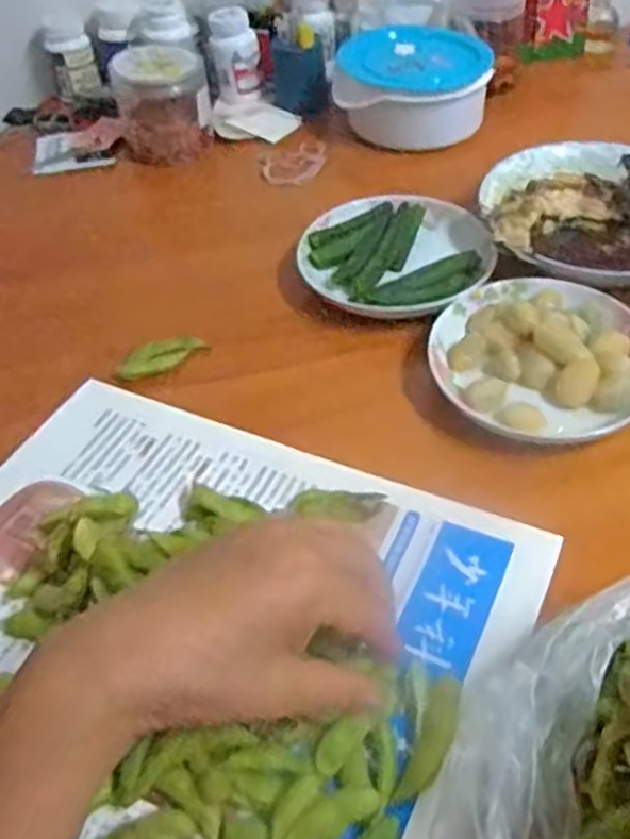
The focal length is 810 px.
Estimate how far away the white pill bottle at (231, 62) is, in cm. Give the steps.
Edge pixels: (227, 6), (240, 105)
Physical span ≈ 10.7 cm
Apparent span = √((240 − 227)² + (105 − 6)²) = 100 px
Depth = focal length × physical span ÷ apparent span = 810 × 10.7 ÷ 100 = 86.7 cm
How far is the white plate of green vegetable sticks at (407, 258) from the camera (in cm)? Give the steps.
Edge pixels: (294, 255), (496, 255)
Physical span ≈ 16.2 cm
Apparent span = 496 − 294 = 202 px
Depth = focal length × physical span ÷ apparent span = 810 × 16.2 ÷ 202 = 65.0 cm
